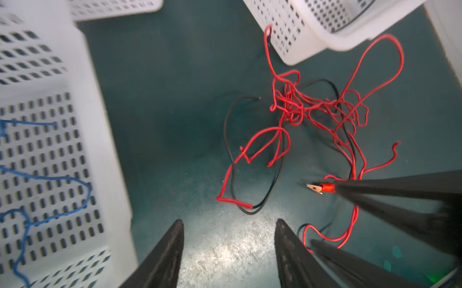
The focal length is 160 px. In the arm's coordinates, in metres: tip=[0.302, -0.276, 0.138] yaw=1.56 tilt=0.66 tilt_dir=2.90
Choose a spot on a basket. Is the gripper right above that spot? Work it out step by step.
Basket: pixel (79, 249)
Spot straight below the gripper: (209, 196)
Gap right in the image: about -0.145 m
Gap up in the image: about -0.048 m
Image right, in the arm's axes = (cos(yaw), sin(yaw)) = (cos(1.56), sin(1.56)) = (0.011, 1.000)
Image up, in the arm's axes = (-sin(yaw), cos(yaw)) = (-1.000, 0.011)
Move = gap right * image right + gap up * image up = -0.145 * (0.011, 1.000) + (-0.048) * (-1.000, 0.011) = (0.046, -0.146) m
New position = tip + move = (0.302, -0.276) + (0.046, -0.146) = (0.348, -0.422) m
Length of the move = sqrt(0.046^2 + (-0.146)^2) = 0.153 m
Lined up (within 0.02 m)? 0.153 >= 0.02, so no
